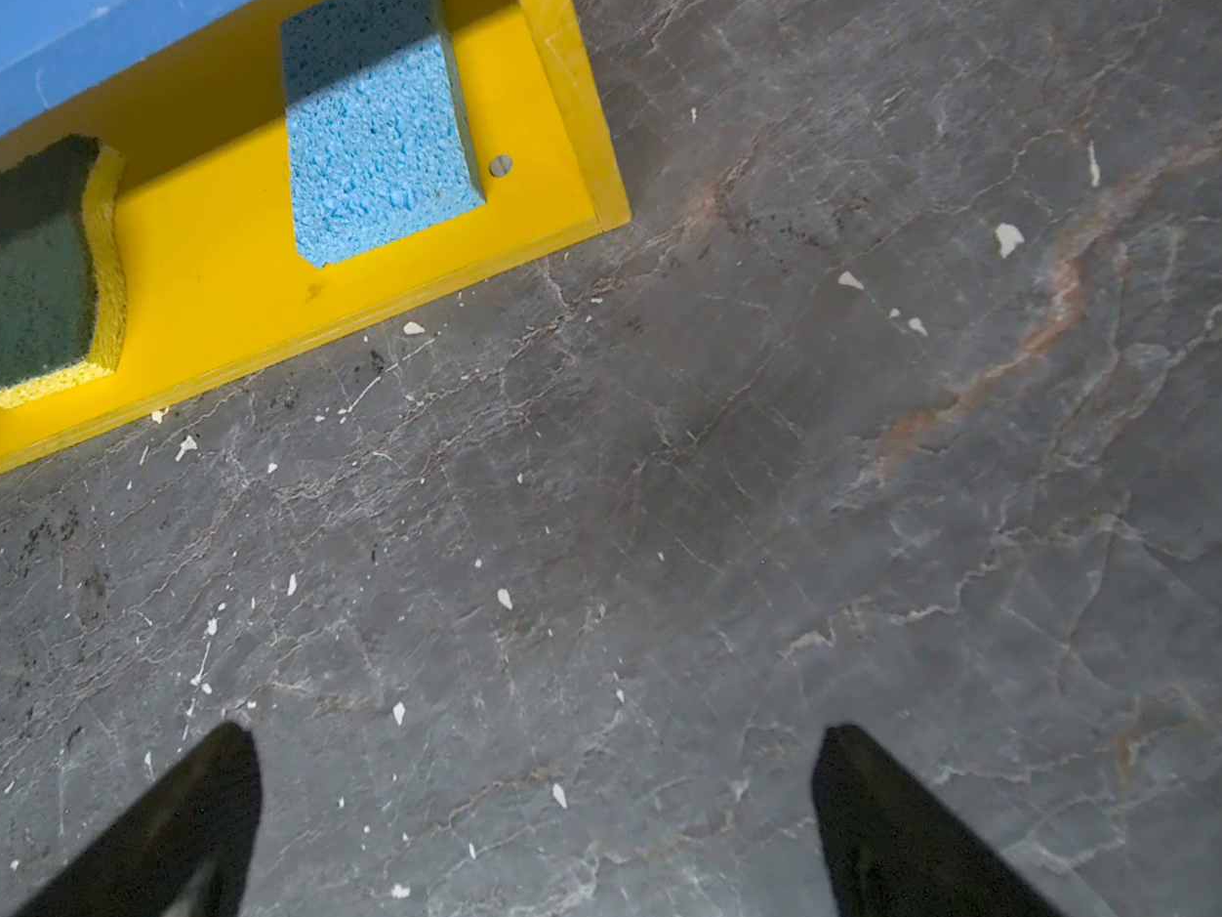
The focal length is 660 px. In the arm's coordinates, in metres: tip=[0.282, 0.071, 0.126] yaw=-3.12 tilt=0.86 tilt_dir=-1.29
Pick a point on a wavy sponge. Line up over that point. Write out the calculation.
Wavy sponge: pixel (42, 342)
Spot straight below the gripper: (659, 693)
Error right in the picture ≈ -0.244 m
Error up in the picture ≈ 0.121 m
Picture right, in the arm's axes = (cos(yaw), sin(yaw)) = (cos(-3.12), sin(-3.12)) = (-1.000, -0.022)
Picture up, in the arm's axes = (-sin(yaw), cos(yaw)) = (0.022, -1.000)
Move = error right × picture right + error up × picture up = -0.244 × (-1.000, -0.022) + 0.121 × (0.022, -1.000) = (0.247, -0.116) m
Target = tip + move = (0.282, 0.071) + (0.247, -0.116) = (0.529, -0.045) m
Length of the move = √(0.247² + (-0.116)²) = 0.273 m
Already lined up (within 0.02 m)? 0.273 ≥ 0.02, so no
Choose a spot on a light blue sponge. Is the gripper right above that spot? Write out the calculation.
Light blue sponge: pixel (380, 143)
Spot straight below the gripper: (659, 693)
Error right in the picture ≈ -0.097 m
Error up in the picture ≈ 0.188 m
Picture right, in the arm's axes = (cos(yaw), sin(yaw)) = (cos(-3.12), sin(-3.12)) = (-1.000, -0.022)
Picture up, in the arm's axes = (-sin(yaw), cos(yaw)) = (0.022, -1.000)
Move = error right × picture right + error up × picture up = -0.097 × (-1.000, -0.022) + 0.188 × (0.022, -1.000) = (0.101, -0.186) m
Target = tip + move = (0.282, 0.071) + (0.101, -0.186) = (0.383, -0.115) m
Length of the move = √(0.101² + (-0.186)²) = 0.212 m
Lined up (within 0.02 m)? 0.212 ≥ 0.02, so no
